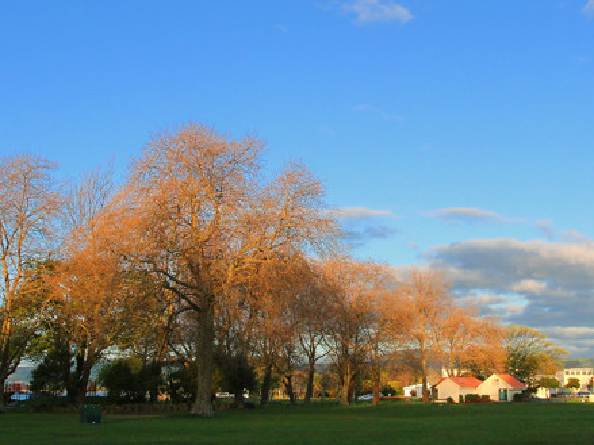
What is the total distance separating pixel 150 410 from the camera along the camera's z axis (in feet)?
179

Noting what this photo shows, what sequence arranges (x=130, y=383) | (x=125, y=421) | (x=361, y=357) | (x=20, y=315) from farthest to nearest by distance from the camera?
(x=361, y=357) → (x=130, y=383) → (x=20, y=315) → (x=125, y=421)

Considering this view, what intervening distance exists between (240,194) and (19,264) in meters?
17.0

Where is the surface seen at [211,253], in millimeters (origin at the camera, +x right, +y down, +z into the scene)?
(-4130, 1513, 40118)

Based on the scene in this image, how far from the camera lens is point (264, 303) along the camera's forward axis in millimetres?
38533

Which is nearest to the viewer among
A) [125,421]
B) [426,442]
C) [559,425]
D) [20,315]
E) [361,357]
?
[426,442]

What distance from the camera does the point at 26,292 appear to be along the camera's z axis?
163 feet

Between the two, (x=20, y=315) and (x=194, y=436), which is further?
(x=20, y=315)

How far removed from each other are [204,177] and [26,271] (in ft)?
54.7

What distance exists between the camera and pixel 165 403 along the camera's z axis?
199 ft

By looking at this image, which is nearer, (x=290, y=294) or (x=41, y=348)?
(x=290, y=294)

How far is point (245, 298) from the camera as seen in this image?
3975cm

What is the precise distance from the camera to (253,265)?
3991 cm

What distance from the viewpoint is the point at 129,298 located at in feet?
128

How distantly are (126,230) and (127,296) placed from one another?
3141mm

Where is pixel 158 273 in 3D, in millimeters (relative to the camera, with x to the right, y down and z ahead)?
(-6597, 2462, 39661)

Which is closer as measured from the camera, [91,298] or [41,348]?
[91,298]

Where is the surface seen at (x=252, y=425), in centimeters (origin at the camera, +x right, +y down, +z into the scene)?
(-191, 871, 3562)

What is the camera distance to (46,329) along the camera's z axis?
54.8 m

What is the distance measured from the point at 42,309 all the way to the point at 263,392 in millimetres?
25820

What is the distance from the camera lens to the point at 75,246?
4705 centimetres

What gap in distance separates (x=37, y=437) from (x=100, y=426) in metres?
8.07

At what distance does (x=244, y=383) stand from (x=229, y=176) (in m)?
32.8
